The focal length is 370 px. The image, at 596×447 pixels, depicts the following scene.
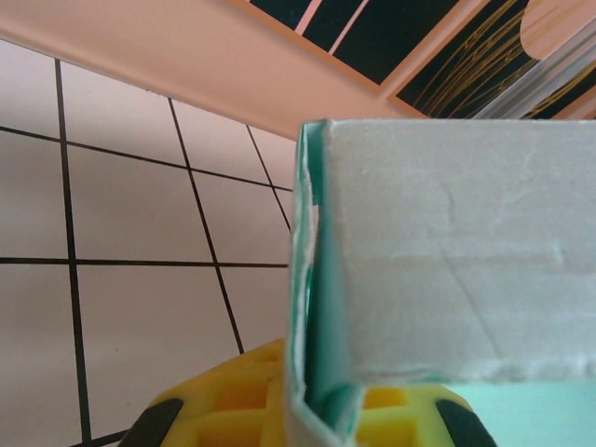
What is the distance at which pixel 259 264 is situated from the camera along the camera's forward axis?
0.317 m

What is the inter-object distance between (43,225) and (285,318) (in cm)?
18.0

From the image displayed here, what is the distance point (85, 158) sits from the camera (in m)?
0.267

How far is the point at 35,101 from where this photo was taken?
0.882ft

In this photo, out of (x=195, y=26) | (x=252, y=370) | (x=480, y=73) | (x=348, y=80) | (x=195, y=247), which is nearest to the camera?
(x=252, y=370)

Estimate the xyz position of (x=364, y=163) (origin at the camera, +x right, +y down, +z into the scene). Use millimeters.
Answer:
(12, -11, 63)

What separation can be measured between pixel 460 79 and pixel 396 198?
61.2 cm

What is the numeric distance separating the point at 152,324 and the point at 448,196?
0.211 m

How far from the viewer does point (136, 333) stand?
0.710 feet

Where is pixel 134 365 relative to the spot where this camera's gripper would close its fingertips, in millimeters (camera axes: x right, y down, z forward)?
(-92, 44, 111)

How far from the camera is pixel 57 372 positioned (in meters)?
0.180

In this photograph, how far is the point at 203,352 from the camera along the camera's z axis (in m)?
0.236

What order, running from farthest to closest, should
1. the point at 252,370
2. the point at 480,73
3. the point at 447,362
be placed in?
the point at 480,73 → the point at 252,370 → the point at 447,362

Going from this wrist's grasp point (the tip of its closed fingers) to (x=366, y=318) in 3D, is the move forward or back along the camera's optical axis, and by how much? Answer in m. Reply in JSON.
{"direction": "back", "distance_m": 0.042}

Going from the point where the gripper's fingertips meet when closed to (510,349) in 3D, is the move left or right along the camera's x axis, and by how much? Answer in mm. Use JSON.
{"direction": "right", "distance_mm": 28}

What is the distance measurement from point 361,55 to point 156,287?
15.11 inches

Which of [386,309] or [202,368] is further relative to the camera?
[202,368]

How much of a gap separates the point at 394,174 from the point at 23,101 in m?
0.303

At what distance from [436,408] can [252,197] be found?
12.52 inches

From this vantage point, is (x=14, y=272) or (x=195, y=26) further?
(x=195, y=26)

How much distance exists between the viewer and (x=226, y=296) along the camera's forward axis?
0.275m

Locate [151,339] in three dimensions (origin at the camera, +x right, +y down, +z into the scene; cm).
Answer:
(-8.7, 6.8, 22.0)

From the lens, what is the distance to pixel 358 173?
62mm

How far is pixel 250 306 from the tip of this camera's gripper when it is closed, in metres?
0.195

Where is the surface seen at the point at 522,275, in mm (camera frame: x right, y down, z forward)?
(34, 8, 55)

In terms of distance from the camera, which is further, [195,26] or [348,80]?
[348,80]

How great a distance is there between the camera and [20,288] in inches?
7.56
